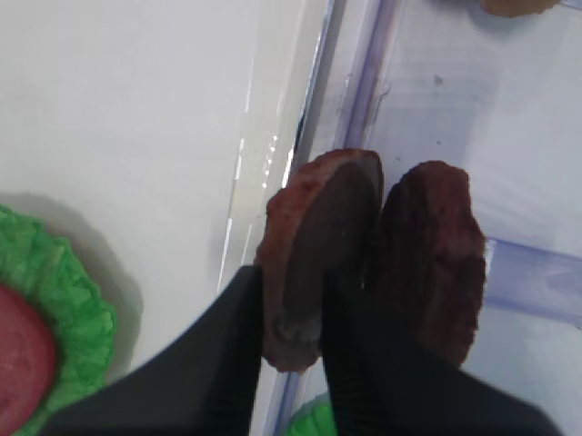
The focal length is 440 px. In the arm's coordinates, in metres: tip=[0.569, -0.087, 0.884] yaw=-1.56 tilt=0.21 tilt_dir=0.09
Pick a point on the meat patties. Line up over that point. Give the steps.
Meat patties: pixel (320, 255)
Going straight down, the gripper lands at: (292, 283)
Error right in the picture ≈ 0.009 m
Error up in the picture ≈ 0.005 m
Picture right, in the arm's axes = (cos(yaw), sin(yaw)) = (cos(-1.56), sin(-1.56)) = (0.011, -1.000)
Picture up, in the arm's axes = (-sin(yaw), cos(yaw)) = (1.000, 0.011)
Move = error right × picture right + error up × picture up = 0.009 × (0.011, -1.000) + 0.005 × (1.000, 0.011) = (0.005, -0.009) m
Target = tip + move = (0.569, -0.087) + (0.005, -0.009) = (0.574, -0.096) m
Distance to move = √(0.005² + (-0.009)²) = 0.010 m
Lined up before the move (within 0.02 m)? 0.010 < 0.02, so yes
